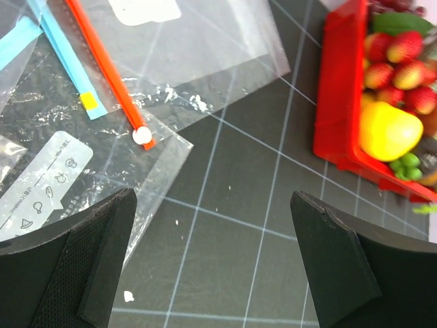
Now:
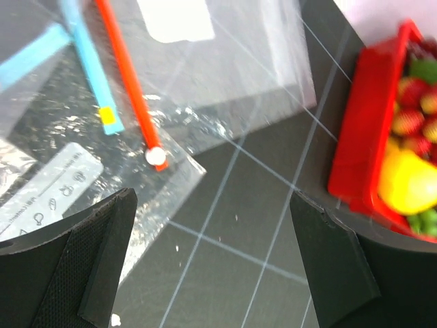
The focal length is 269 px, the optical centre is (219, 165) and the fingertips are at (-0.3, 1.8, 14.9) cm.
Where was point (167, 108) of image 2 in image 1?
[146, 88]
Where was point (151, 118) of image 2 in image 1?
[132, 100]
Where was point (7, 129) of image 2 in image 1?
out of view
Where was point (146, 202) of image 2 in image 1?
[140, 181]
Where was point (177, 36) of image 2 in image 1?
[143, 19]
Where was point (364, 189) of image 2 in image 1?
[346, 145]
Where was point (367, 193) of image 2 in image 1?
[350, 147]
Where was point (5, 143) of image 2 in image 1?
out of view
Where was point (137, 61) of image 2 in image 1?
[110, 46]
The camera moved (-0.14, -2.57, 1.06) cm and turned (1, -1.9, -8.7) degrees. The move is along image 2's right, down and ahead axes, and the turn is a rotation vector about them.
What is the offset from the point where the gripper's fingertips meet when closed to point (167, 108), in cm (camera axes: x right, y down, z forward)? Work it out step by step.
In image 1: (146, 88)
Lens distortion: small
Corrected for the turn = (146, 88) rotated by (-1, 1.9, 8.7) degrees = (168, 84)
Shift in y = 84 - 108 = -24 px
Pixels from centre = 84 - 165 = -81 px
Depth = (focal length * move down - pixels from centre * move ahead) / shift = (269 * (-2.57) - (-81) * 1.06) / (-24) = (-691.33 - (-85.86)) / (-24) = -605.47 / (-24) = 25.2 cm
Right of the camera = (x - centre x) * depth / focal length = (167 - 219) * 25.2 / 269 = -4.9 cm
Down from the camera = (y - centre y) * depth / focal length = (108 - 165) * 25.2 / 269 = -5.3 cm
From the fingertips = (right, down, depth) - fingertips = (-4.9, -5.3, 25.2) - (-0.3, 1.8, 14.9) = (-4.6, -7.1, 10.3) cm
Between the fingers? no
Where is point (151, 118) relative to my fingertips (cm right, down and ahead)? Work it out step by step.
In image 1: (132, 100)
Lens distortion: small
Corrected for the turn = (132, 100) rotated by (-1, 1.9, 8.7) degrees = (152, 94)
Shift in y = 94 - 118 = -24 px
Pixels from centre = 94 - 165 = -71 px
Depth = (focal length * move down - pixels from centre * move ahead) / shift = (269 * (-2.57) - (-71) * 1.06) / (-24) = (-691.33 - (-75.26)) / (-24) = -616.07 / (-24) = 25.7 cm
Right of the camera = (x - centre x) * depth / focal length = (151 - 219) * 25.7 / 269 = -6.5 cm
Down from the camera = (y - centre y) * depth / focal length = (118 - 165) * 25.7 / 269 = -4.5 cm
From the fingertips = (right, down, depth) - fingertips = (-6.5, -4.5, 25.7) - (-0.3, 1.8, 14.9) = (-6.2, -6.3, 10.8) cm
Between the fingers? no
